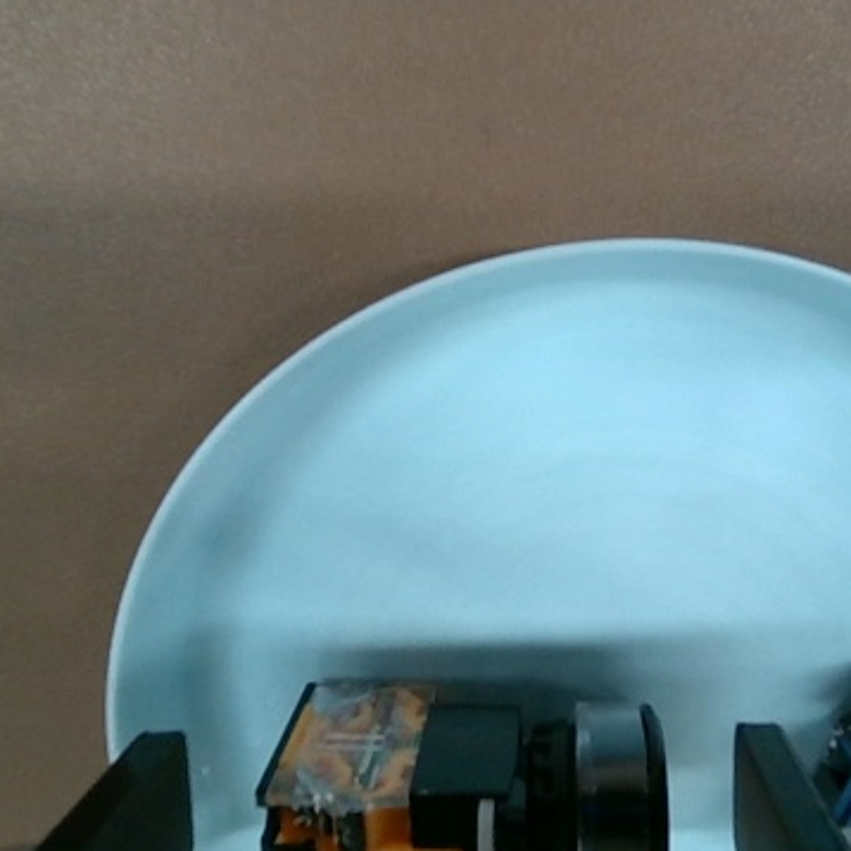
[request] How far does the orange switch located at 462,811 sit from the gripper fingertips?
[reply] Around 2.0cm
